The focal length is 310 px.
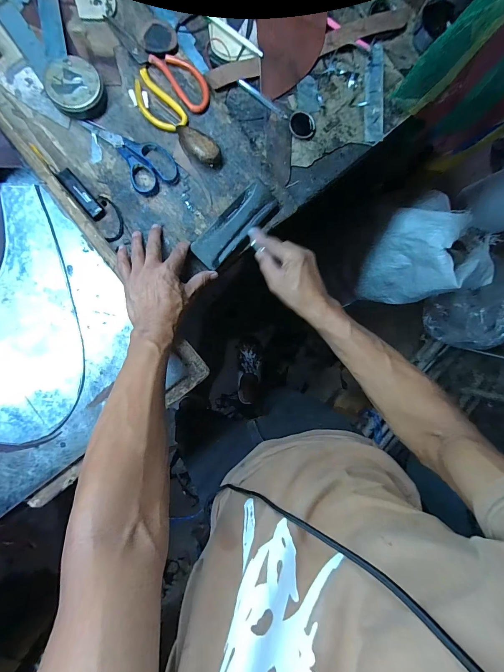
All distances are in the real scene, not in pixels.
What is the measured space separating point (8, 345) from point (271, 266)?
0.386 meters

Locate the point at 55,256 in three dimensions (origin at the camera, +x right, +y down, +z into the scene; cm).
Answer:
(-27.4, -11.1, 43.0)

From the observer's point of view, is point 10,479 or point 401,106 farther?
point 401,106

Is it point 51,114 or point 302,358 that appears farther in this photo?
point 302,358

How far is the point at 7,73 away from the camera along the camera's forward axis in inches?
17.41

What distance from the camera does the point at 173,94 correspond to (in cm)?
46.5

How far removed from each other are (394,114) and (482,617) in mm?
639

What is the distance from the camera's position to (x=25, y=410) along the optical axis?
42.6 centimetres

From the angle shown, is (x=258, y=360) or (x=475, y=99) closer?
(x=475, y=99)

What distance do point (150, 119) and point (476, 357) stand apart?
4.803 ft

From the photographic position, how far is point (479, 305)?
1157mm

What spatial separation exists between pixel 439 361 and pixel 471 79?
46.75 inches

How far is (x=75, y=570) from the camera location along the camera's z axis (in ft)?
0.675

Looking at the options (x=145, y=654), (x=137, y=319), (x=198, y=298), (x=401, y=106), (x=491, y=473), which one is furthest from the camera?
(x=198, y=298)

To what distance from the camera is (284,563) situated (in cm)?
24.0

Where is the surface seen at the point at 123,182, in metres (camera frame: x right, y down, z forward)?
(-0.193, -0.230, 0.462)

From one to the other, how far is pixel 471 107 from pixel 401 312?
986 mm

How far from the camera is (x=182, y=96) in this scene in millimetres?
464

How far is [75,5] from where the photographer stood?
447 millimetres

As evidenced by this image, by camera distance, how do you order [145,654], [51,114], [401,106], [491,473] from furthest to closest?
[401,106] → [51,114] → [491,473] → [145,654]

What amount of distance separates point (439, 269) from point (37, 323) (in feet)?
2.816

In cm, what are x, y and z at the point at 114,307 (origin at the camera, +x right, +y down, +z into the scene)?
(-19.4, -4.0, 43.4)

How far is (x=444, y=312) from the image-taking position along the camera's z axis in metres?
1.230
